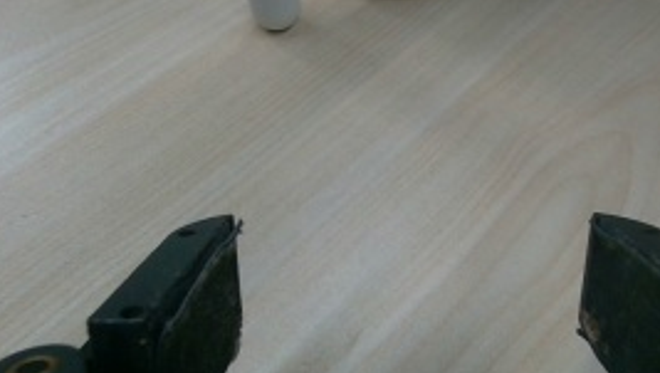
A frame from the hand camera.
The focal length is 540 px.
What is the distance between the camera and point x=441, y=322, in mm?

130 mm

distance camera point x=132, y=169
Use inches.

6.4 in

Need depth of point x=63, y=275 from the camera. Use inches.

5.6 in

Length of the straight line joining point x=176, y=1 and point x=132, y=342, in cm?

17.0 cm

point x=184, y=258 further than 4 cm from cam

yes

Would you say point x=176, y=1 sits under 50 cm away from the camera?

yes

